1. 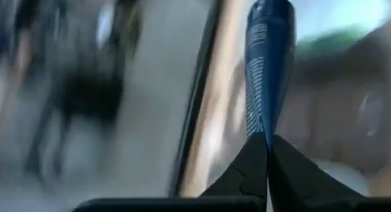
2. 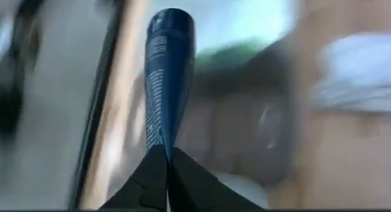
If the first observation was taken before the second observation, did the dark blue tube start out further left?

no

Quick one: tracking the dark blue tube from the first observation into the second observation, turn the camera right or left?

left

